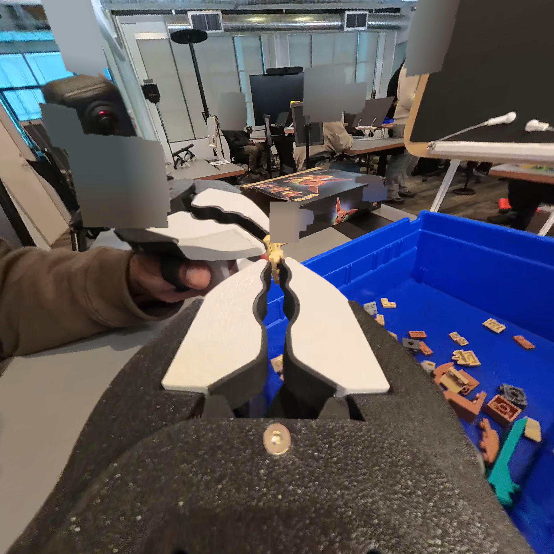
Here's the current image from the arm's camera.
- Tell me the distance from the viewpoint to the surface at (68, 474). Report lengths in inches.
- 1.9 inches
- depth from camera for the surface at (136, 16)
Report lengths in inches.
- 185.2 inches
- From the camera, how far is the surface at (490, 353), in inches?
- 9.5 inches
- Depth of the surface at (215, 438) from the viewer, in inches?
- 1.9 inches
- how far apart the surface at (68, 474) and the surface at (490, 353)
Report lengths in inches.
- 12.9 inches
